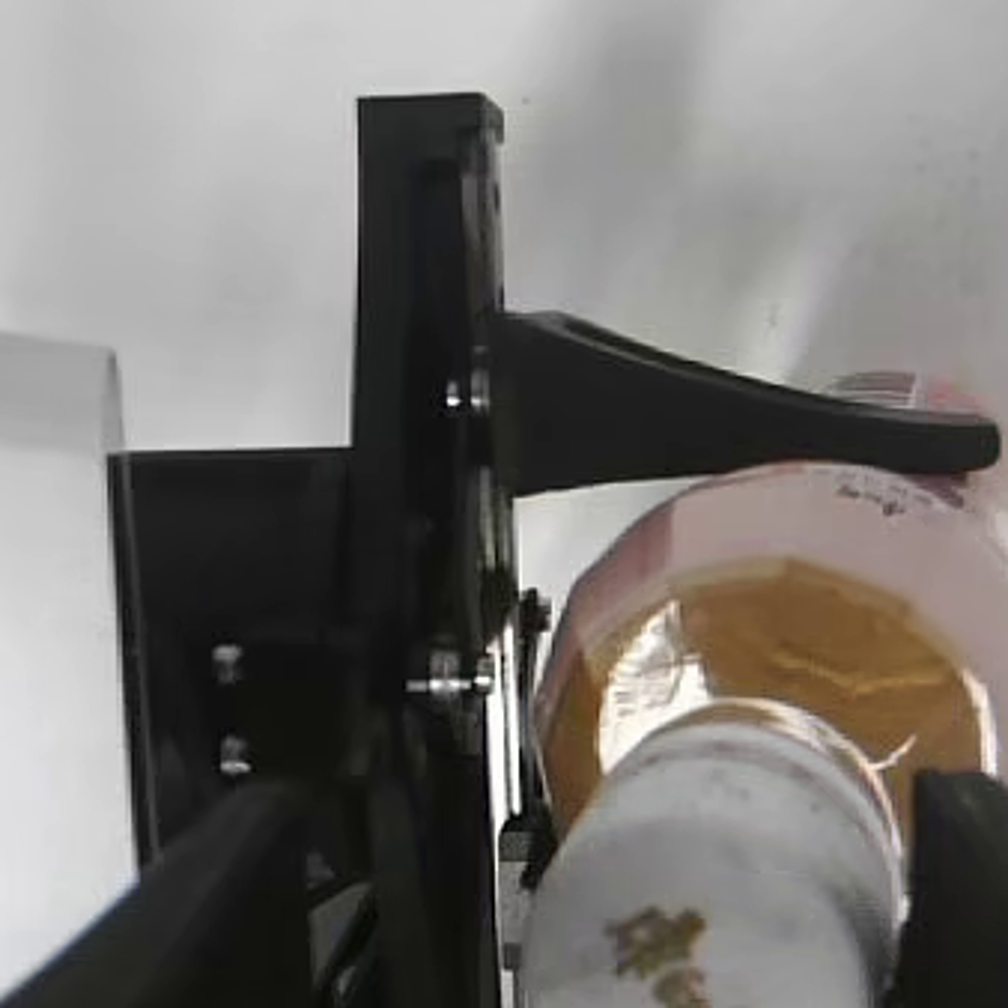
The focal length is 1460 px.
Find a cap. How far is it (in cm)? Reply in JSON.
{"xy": [714, 973], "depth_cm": 11.4}
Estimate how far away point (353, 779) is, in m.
0.188
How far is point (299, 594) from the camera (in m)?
0.186
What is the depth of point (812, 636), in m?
0.151
